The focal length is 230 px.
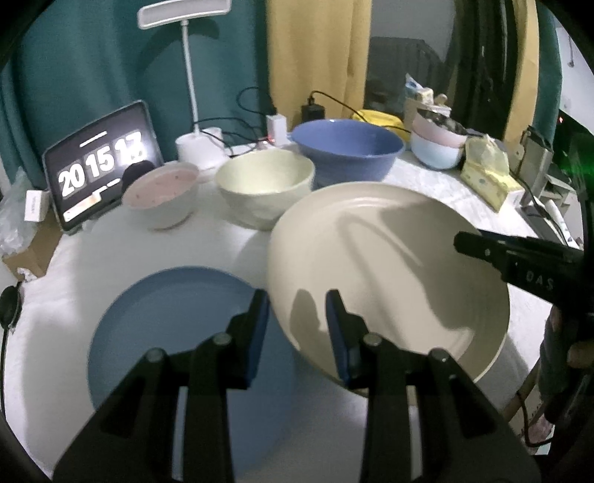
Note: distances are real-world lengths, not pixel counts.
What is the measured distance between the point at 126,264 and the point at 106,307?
0.067 m

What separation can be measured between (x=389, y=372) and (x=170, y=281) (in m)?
0.214

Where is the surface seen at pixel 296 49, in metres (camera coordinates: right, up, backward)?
(0.002, 0.370, -0.328)

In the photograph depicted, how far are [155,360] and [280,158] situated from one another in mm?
289

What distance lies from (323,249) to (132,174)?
37.7 cm

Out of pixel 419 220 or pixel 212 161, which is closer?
pixel 419 220

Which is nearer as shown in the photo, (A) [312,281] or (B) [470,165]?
(A) [312,281]

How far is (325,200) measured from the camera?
0.678 feet

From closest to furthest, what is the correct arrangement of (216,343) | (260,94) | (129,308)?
(216,343), (129,308), (260,94)

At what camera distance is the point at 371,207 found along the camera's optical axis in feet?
0.705

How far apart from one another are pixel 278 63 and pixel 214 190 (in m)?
0.281

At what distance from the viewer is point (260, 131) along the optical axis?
0.473 metres

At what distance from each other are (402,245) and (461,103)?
1195 mm

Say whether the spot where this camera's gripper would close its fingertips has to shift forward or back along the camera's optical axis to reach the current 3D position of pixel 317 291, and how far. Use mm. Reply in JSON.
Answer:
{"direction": "forward", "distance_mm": 25}

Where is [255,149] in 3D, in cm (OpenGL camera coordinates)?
(-8.4, 19.2, -45.1)

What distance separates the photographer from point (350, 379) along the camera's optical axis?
0.217ft

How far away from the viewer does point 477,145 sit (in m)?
0.287

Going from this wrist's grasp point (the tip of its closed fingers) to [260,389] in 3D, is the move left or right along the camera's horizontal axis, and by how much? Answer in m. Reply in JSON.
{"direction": "left", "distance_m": 0.025}

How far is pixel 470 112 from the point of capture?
73.0 centimetres

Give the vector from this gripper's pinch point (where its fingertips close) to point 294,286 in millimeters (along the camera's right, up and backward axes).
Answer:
(0, 5, -13)

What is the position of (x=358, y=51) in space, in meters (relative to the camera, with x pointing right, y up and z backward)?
(0.137, 0.405, -0.349)

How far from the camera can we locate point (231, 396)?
0.137 m

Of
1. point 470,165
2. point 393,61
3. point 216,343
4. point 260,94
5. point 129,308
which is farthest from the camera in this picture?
point 393,61

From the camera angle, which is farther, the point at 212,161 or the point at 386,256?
the point at 212,161

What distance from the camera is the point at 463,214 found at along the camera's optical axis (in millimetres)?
290

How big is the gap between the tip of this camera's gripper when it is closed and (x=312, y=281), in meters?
0.032

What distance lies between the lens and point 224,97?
15.11 inches
